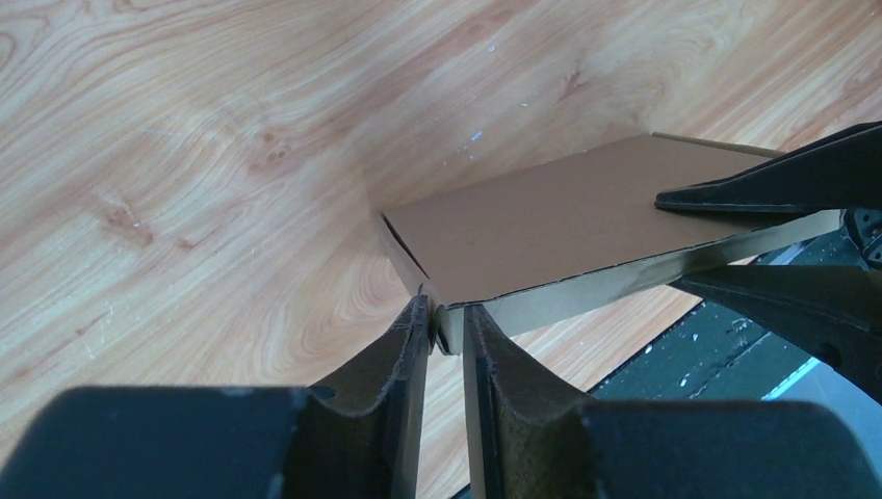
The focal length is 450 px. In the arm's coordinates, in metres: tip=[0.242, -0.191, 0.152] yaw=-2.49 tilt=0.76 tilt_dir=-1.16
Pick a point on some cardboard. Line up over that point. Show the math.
Cardboard: at (549, 239)
Where the gripper would land: (442, 304)
Offset right in the picture ~ 0.051 m
Offset up in the picture ~ 0.018 m
Picture right, in the arm's axes = (cos(yaw), sin(yaw)) = (cos(-2.49), sin(-2.49)) = (-0.795, -0.606)
Picture up, in the arm's axes = (-sin(yaw), cos(yaw)) = (0.606, -0.795)
Move = offset right * picture right + offset up * picture up = 0.051 * (-0.795, -0.606) + 0.018 * (0.606, -0.795) = (-0.030, -0.045) m
Target = tip + move = (0.242, -0.191) + (-0.030, -0.045) = (0.212, -0.236) m
Length of the move = sqrt((-0.030)**2 + (-0.045)**2) = 0.054 m
Lined up before the move (within 0.02 m)? 0.054 >= 0.02, so no
